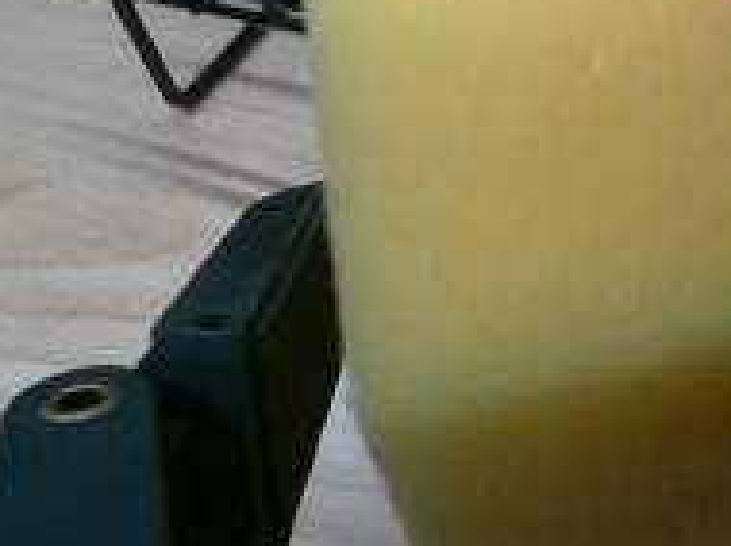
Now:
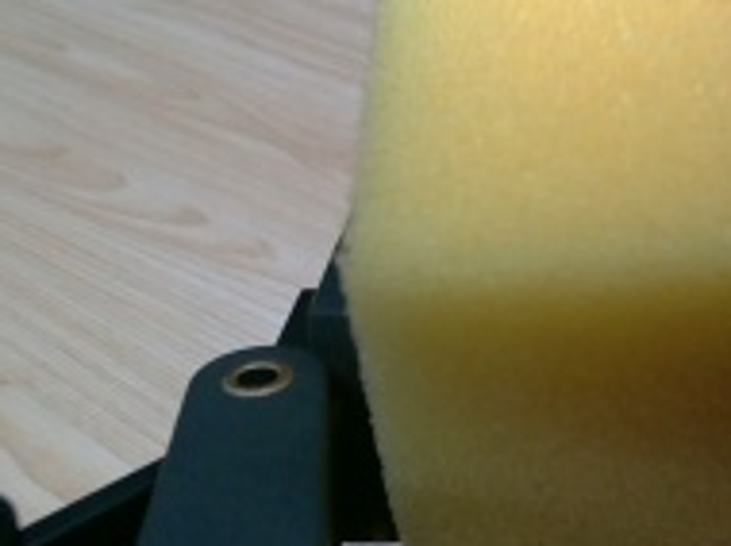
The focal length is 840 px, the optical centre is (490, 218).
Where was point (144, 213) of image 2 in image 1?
out of view
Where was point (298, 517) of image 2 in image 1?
on the gripper
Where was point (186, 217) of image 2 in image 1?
out of view
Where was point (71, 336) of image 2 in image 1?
out of view
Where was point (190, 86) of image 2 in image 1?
out of view
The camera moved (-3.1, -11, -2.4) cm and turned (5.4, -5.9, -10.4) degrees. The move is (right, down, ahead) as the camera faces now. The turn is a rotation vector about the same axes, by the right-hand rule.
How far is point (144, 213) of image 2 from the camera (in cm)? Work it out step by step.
In image 1: out of view, so can't triangulate
Estimated depth ~ 34.8 cm
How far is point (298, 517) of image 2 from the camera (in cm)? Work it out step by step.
In image 1: it moves with the camera, so can't triangulate
Estimated depth ~ 5.8 cm
